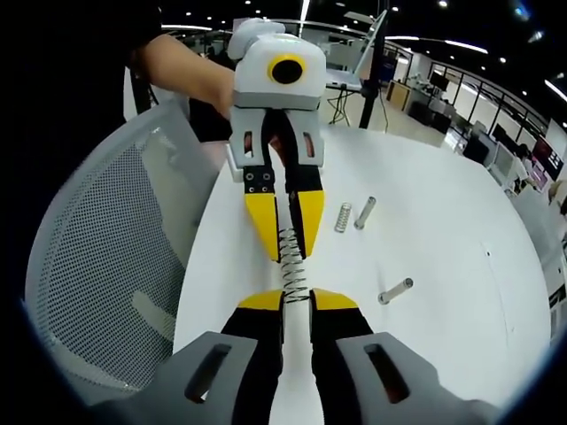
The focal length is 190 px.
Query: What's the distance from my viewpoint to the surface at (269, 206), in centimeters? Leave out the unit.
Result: 13.0
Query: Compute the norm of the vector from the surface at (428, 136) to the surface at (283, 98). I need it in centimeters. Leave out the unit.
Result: 421.1
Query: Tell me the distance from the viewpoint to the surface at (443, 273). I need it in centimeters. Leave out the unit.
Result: 21.8
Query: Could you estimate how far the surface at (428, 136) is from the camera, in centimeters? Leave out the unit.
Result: 290.5
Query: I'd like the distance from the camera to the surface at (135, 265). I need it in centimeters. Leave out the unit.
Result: 15.5
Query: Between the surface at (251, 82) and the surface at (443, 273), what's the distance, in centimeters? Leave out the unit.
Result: 35.7
